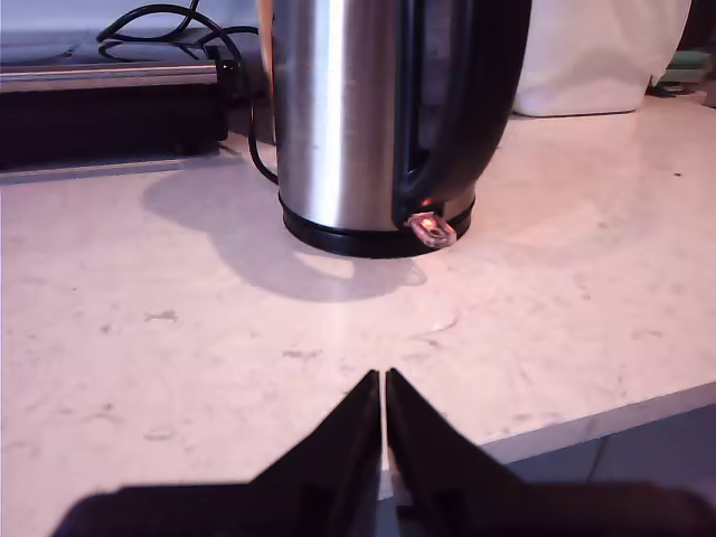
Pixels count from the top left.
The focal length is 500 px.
point-to-point distance the small switch at (432, 231)–the kettle at (335, 111): 9.2cm
the small switch overall length: 2.9cm
the small switch width estimate: 2.0cm
nearest pick (the small switch, the curved black handle): the curved black handle
